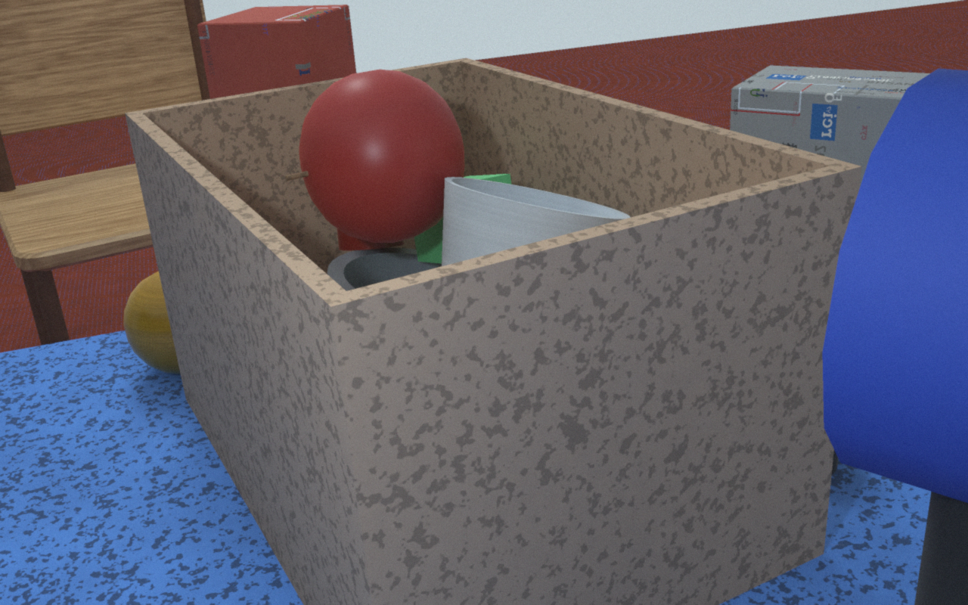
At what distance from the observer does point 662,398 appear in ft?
1.106

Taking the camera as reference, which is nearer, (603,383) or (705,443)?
(603,383)

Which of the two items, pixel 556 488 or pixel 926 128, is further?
pixel 556 488

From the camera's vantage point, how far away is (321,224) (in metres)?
0.573

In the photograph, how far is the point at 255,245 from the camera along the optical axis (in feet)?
1.061

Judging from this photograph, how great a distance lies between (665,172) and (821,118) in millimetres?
121

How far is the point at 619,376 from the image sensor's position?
0.324 metres

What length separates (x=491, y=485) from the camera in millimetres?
313

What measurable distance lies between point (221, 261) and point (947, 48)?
500.4 centimetres

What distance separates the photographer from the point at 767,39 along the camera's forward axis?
514.8 cm

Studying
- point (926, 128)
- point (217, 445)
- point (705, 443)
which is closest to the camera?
point (926, 128)

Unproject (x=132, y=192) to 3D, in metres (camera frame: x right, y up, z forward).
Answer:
(-0.600, 0.188, 1.675)

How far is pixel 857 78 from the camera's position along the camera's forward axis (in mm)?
524

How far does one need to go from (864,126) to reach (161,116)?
359 millimetres

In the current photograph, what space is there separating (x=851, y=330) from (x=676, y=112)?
149.77 inches

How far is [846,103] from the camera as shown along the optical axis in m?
0.494

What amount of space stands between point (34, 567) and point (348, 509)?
0.220m

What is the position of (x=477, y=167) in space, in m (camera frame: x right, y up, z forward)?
(-0.004, 0.082, 0.597)

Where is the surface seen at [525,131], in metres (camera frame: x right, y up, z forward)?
(0.022, 0.093, 0.535)

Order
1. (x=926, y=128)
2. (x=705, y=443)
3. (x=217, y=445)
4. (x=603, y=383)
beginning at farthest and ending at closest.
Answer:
1. (x=217, y=445)
2. (x=705, y=443)
3. (x=603, y=383)
4. (x=926, y=128)

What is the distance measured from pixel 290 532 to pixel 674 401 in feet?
0.534

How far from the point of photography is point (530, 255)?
0.290 metres

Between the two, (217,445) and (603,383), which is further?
(217,445)
